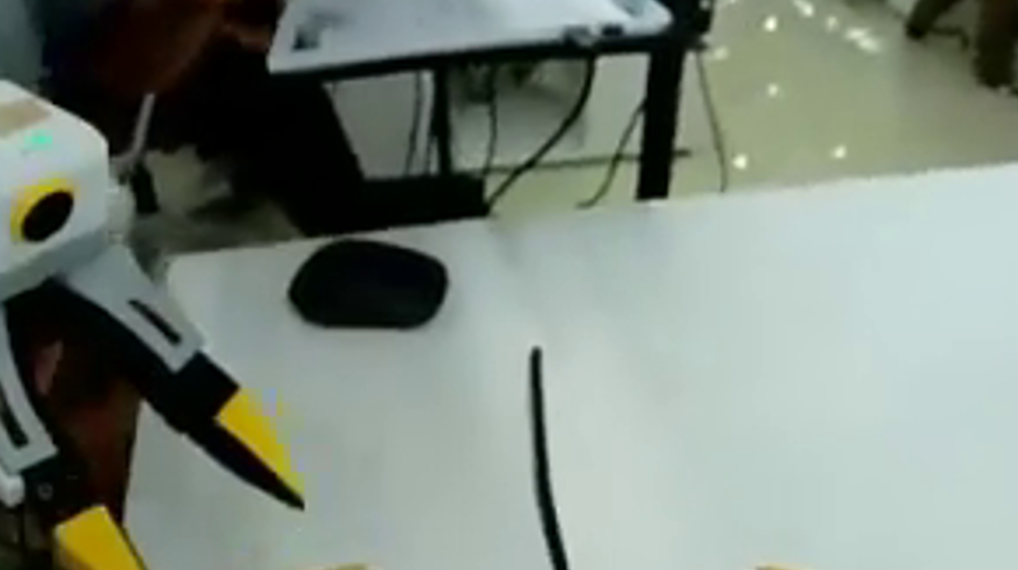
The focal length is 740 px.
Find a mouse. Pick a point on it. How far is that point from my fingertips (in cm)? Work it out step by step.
Where the fingertips would meet: at (553, 559), depth ≈ 12.5 cm
Mouse: at (355, 281), depth ≈ 44.9 cm
Forward = object depth − fingertip depth = 44.9 − 12.5 = 32.4 cm
Right of the fingertips ≈ -11.3 cm
Down from the fingertips ≈ -2.5 cm
Distance = √(forward² + right² + down²) = √(32.4² + (-11.3)² + (-2.5)²) = 34.4 cm
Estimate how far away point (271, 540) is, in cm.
31.1
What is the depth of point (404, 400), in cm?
39.5
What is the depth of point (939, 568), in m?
0.298
